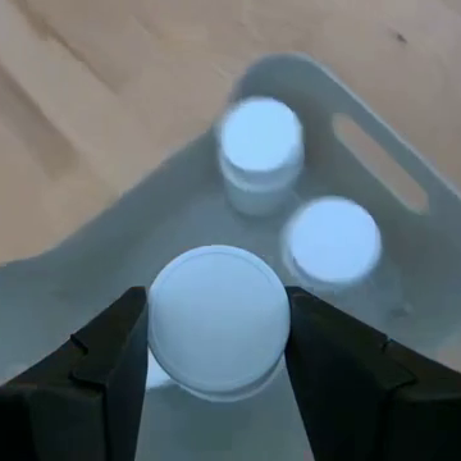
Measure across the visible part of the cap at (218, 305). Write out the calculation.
True size: about 3.6 cm
Opposite edges: (218, 246), (218, 400)
Size in pixels = 400 - 246 = 154 px
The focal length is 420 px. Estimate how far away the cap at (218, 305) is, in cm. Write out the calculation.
Distance = focal length * true size / size in pixels = 420 * 3.6 / 154 = 9.8 cm
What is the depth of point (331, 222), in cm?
16.9
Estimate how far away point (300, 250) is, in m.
0.168
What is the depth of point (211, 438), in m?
0.221
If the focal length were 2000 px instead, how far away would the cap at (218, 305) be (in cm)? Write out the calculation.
Distance = focal length * true size / size in pixels = 2000 * 3.6 / 154 = 46.8 cm
